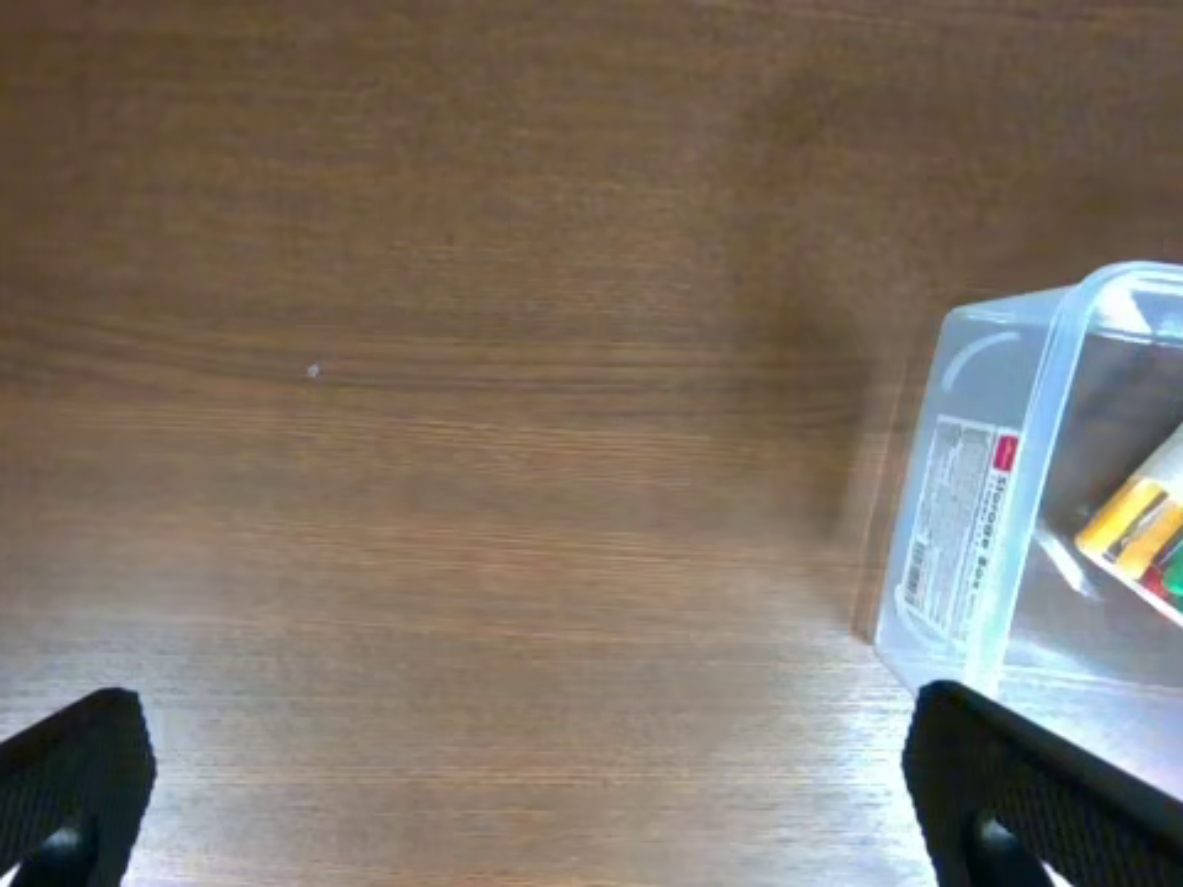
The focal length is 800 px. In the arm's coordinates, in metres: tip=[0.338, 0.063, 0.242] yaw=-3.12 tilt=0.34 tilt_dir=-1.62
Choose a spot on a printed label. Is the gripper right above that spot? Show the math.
Printed label: pixel (945, 577)
Going straight down, the gripper lands at: (518, 453)
Gap right in the picture ≈ 0.161 m
Gap up in the picture ≈ -0.038 m
Picture right, in the arm's axes = (cos(yaw), sin(yaw)) = (cos(-3.12), sin(-3.12)) = (-1.000, -0.022)
Picture up, in the arm's axes = (-sin(yaw), cos(yaw)) = (0.022, -1.000)
Move = gap right * picture right + gap up * picture up = 0.161 * (-1.000, -0.022) + (-0.038) * (0.022, -1.000) = (-0.162, 0.034) m
Target = tip + move = (0.338, 0.063) + (-0.162, 0.034) = (0.176, 0.097) m
Length of the move = sqrt((-0.162)^2 + 0.034^2) = 0.166 m
Lined up (within 0.02 m)? 0.166 >= 0.02, so no
